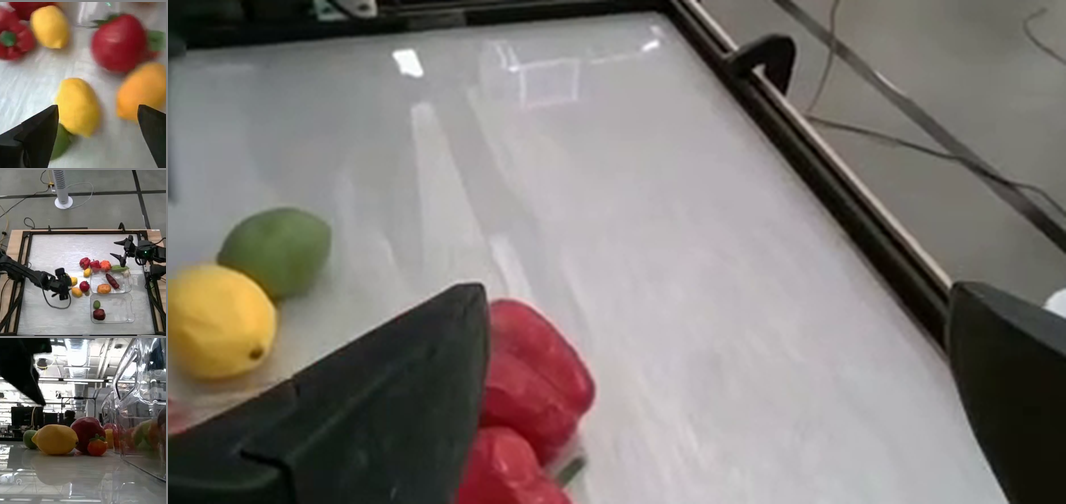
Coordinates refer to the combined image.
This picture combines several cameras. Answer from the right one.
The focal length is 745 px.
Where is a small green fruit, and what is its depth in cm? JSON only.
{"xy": [277, 252], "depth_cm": 41.7}
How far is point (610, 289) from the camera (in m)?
0.477
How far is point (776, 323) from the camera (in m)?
0.468
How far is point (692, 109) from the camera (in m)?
0.658
